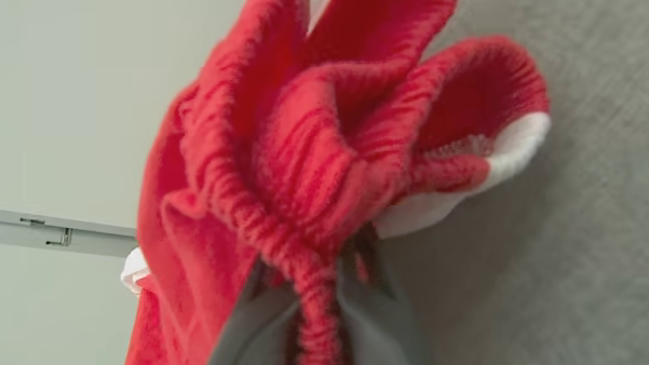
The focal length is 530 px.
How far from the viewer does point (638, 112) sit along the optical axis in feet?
0.302

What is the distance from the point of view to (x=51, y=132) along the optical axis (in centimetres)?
69.8

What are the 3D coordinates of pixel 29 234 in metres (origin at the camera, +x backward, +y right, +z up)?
(-0.765, -0.433, -0.077)

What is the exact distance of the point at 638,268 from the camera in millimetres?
89

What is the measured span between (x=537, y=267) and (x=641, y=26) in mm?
47

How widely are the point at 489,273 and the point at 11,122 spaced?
2.344 ft

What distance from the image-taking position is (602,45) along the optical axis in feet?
0.325

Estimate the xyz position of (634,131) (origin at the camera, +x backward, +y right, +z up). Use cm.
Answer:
(-9.2, 5.3, 0.9)

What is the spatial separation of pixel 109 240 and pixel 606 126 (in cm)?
82.6

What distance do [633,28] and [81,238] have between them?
0.832m

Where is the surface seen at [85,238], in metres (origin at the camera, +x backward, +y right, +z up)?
(-0.804, -0.365, -0.086)

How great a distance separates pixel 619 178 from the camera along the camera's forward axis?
93 millimetres

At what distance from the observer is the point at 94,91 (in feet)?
2.209

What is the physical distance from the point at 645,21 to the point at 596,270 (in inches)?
1.73

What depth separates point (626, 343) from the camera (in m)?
0.090

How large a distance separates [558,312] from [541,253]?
0.037 feet

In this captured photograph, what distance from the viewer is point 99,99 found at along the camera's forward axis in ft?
2.238

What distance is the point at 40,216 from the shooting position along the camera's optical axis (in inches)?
30.61
